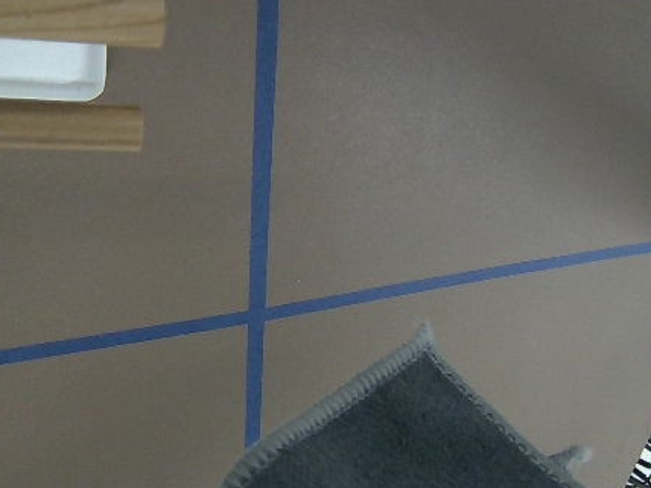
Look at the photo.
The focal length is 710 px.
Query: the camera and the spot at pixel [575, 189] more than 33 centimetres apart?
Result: yes
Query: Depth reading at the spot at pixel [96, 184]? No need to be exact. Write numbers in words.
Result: thirty-four centimetres
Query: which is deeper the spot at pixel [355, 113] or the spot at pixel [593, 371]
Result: the spot at pixel [593, 371]
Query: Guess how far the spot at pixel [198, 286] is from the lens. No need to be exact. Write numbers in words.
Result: thirty-nine centimetres
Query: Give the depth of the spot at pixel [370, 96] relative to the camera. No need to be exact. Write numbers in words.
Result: thirty-seven centimetres
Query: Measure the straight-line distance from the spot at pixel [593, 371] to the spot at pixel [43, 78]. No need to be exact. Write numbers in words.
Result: forty-eight centimetres
